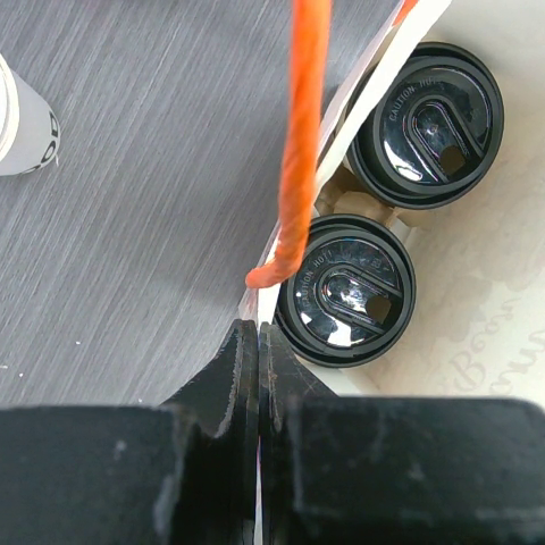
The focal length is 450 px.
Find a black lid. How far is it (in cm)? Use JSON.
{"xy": [345, 309], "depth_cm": 30.4}
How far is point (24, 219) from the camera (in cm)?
35.7
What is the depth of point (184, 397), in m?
0.084
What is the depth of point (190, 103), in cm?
35.8
